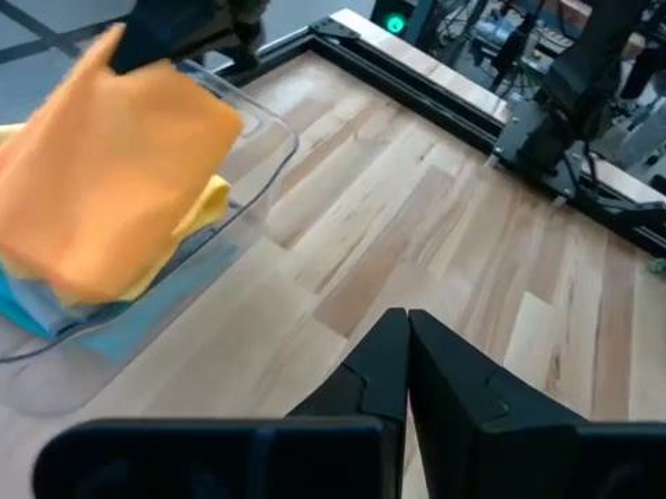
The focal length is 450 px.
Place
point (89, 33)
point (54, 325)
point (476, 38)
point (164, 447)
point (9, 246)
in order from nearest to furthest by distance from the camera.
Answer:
point (164, 447) → point (9, 246) → point (54, 325) → point (89, 33) → point (476, 38)

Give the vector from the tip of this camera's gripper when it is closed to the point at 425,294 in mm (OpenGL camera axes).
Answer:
(70, -24, -321)

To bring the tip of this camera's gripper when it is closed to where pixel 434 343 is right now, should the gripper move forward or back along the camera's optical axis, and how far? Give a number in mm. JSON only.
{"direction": "back", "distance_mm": 26}

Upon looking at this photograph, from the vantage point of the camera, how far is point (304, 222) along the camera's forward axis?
44.7 centimetres

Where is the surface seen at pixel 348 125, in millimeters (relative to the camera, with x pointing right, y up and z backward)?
(21, 156, -567)

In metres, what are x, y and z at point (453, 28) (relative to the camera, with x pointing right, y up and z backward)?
(0.726, 1.335, -2.655)

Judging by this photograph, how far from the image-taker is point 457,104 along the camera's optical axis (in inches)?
25.78

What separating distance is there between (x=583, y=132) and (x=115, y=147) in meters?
0.526

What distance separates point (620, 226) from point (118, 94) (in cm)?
60.3

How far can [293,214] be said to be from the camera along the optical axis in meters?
0.450

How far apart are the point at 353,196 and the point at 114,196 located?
0.254 metres

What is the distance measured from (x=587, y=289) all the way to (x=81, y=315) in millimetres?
501

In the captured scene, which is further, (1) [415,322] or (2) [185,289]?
(2) [185,289]

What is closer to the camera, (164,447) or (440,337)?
(164,447)

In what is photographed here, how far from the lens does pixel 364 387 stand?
2.60 inches

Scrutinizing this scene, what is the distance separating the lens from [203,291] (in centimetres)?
37.1

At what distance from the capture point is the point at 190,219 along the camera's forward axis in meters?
0.339

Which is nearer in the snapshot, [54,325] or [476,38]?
[54,325]

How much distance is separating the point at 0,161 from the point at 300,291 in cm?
22.1

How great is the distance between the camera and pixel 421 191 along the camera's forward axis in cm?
52.6

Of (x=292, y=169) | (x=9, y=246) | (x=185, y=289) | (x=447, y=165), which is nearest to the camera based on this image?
(x=9, y=246)

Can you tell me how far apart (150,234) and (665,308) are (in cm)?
57.2

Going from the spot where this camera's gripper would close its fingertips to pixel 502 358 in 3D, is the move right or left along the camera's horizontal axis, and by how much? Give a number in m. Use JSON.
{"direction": "right", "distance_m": 0.139}

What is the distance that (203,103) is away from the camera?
0.296 meters

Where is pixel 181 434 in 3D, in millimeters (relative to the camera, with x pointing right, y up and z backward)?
(-11, -14, -35)

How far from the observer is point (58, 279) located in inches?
11.28

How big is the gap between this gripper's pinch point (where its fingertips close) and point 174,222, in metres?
0.242
